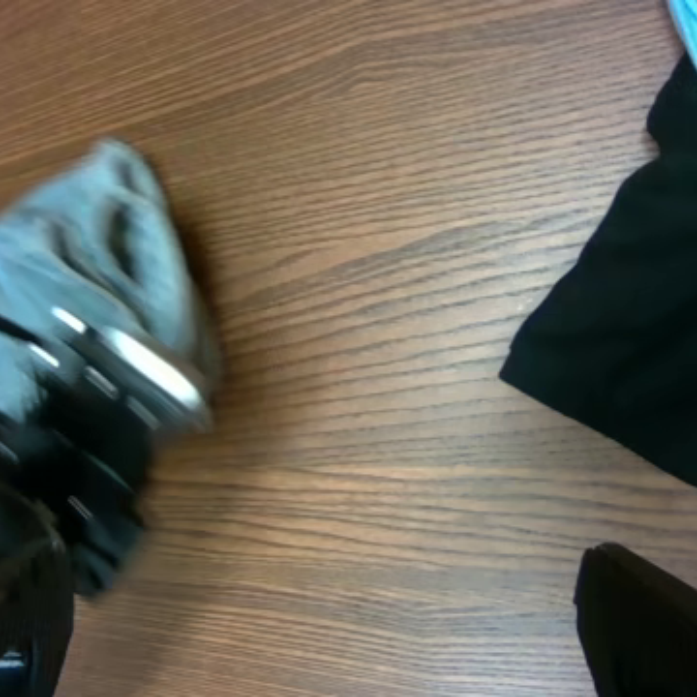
To be level with the black garment near column 663, row 349, the gripper must still advance 173 millimeters.
Taken left-right from the claw, the black garment near column 663, row 349 is located 145 millimeters right.
